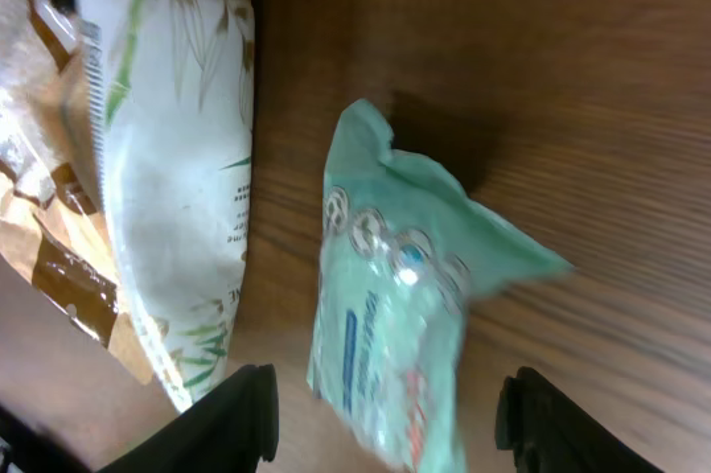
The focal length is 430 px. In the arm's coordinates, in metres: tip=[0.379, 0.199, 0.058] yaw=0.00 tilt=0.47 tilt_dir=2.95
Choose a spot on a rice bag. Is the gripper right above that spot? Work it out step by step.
Rice bag: pixel (422, 253)
Spot straight below the gripper: (466, 278)
Gap right in the image ~ -0.001 m
Gap up in the image ~ 0.025 m
Image right, in the arm's axes = (cos(yaw), sin(yaw)) = (cos(0.00), sin(0.00)) = (1.000, 0.000)
Image up, in the arm's axes = (-sin(yaw), cos(yaw)) = (0.000, 1.000)
Move = gap right * image right + gap up * image up = -0.001 * (1.000, 0.000) + 0.025 * (0.000, 1.000) = (-0.001, 0.025) m
Goal = tip + move = (0.379, 0.199) + (-0.001, 0.025) = (0.378, 0.224) m
Distance to move = sqrt((-0.001)**2 + 0.025**2) = 0.025 m
Lined up (within 0.02 m)? 0.025 >= 0.02, so no
